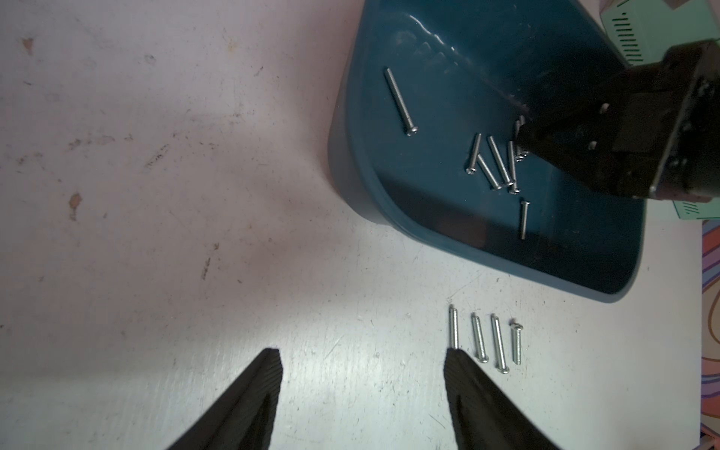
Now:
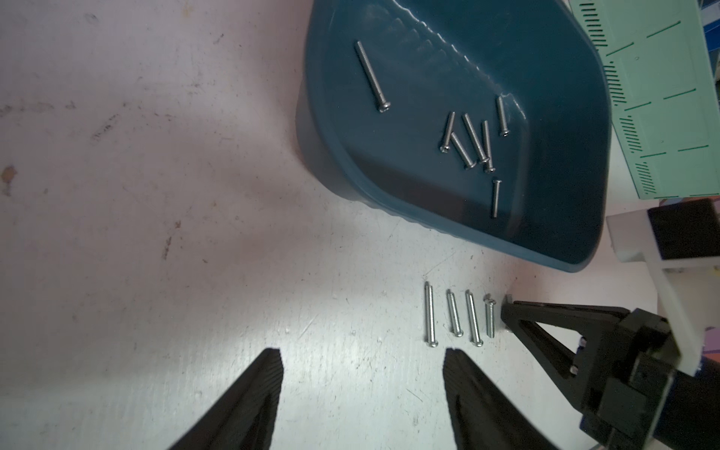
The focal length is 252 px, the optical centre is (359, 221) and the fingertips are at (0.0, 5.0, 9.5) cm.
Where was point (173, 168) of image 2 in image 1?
[214, 193]
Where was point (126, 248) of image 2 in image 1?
[170, 268]
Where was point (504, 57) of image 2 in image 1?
[529, 76]
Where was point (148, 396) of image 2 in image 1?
[184, 410]
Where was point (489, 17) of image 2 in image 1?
[516, 39]
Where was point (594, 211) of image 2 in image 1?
[631, 236]
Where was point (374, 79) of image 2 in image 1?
[402, 103]
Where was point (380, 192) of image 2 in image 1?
[404, 218]
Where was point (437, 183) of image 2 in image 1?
[462, 205]
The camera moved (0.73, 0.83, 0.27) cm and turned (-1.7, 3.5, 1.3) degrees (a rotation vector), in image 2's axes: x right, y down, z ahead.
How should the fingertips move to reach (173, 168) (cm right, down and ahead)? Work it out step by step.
Same point in image 1: (214, 193)
Lens distortion: small, but non-square pixels can throw off triangulation
Estimated depth ≈ 12.1 cm
Right of the camera ≈ -9.0 cm
Down from the camera ≈ -2.4 cm
Offset = (right, down, depth) - fingertips = (-9.0, -2.4, 12.1) - (0.0, 5.0, 9.5) = (-9.0, -7.4, 2.6) cm
Would the fingertips close on that exact spot? no
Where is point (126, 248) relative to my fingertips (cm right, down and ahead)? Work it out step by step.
Same point in image 1: (170, 268)
Lens distortion: small
Corrected for the turn = (170, 268) rotated by (1.7, -3.5, -1.3) degrees = (147, 267)
Disparity in x = 147 - 126 = 21 px
Pixels from centre = 147 - 359 = -212 px
Depth = (focal length × move right - pixels from centre × move ahead) / disparity = (252 × 0.73 - (-212) × 0.27) / 21 = (183.96 - (-57.24)) / 21 = 241.2 / 21 = 11.5 cm
Right of the camera = (x - centre x) × depth / focal length = (126 - 359) × 11.5 / 252 = -10.6 cm
Down from the camera = (y - centre y) × depth / focal length = (248 - 221) × 11.5 / 252 = 1.2 cm
Offset = (right, down, depth) - fingertips = (-10.6, 1.2, 11.5) - (0.0, 5.0, 9.5) = (-10.6, -3.8, 2.0) cm
Would the fingertips close on that exact spot? no
